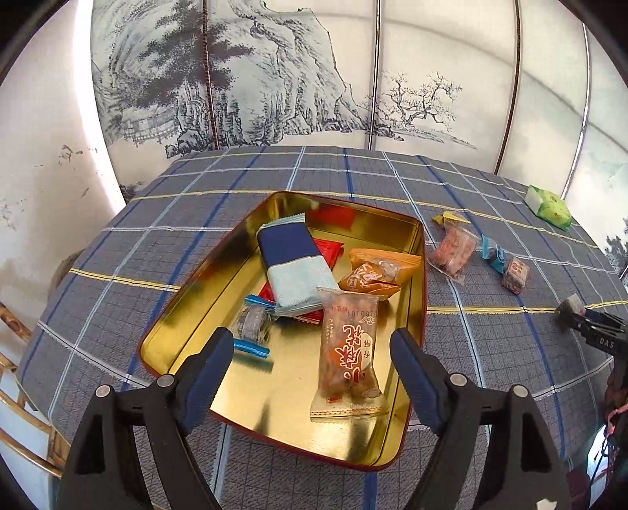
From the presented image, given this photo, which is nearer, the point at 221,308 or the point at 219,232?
the point at 221,308

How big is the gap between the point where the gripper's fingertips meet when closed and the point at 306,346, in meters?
0.07

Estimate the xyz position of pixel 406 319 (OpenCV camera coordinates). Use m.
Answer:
(0.082, 0.046, 0.196)

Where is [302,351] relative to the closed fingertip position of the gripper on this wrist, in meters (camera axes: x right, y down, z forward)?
(-0.008, 0.034, 0.057)

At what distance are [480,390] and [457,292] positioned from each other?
0.19 meters

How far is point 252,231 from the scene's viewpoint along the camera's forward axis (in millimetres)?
251

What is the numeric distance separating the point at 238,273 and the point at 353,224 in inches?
5.50

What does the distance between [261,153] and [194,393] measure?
578mm

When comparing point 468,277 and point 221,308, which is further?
point 468,277

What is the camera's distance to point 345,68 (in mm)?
511

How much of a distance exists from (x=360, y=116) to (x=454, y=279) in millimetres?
605

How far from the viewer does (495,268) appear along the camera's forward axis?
0.25 meters

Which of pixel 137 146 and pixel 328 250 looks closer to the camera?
pixel 328 250

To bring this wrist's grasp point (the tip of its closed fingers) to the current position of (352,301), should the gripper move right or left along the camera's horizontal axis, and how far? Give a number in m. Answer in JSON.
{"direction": "right", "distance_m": 0.030}

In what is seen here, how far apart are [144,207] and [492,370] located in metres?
0.56

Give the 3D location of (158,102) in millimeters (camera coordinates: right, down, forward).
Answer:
(-495, -530, 523)

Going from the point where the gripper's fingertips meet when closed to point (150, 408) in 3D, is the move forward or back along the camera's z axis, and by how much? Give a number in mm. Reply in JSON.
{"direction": "back", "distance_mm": 77}

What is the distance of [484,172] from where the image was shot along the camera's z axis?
0.55 m

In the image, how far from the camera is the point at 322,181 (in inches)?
16.15

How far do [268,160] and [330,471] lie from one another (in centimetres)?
54.6

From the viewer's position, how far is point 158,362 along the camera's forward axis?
14.4 centimetres

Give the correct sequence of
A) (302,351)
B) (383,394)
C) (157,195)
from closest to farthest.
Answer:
(383,394) < (302,351) < (157,195)

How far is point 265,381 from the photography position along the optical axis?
167 mm

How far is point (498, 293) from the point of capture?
0.735ft

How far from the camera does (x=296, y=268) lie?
0.21 metres

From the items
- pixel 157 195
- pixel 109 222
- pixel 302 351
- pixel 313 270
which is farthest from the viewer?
pixel 157 195

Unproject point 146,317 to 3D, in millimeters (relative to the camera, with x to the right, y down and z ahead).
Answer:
(-169, 52, 200)
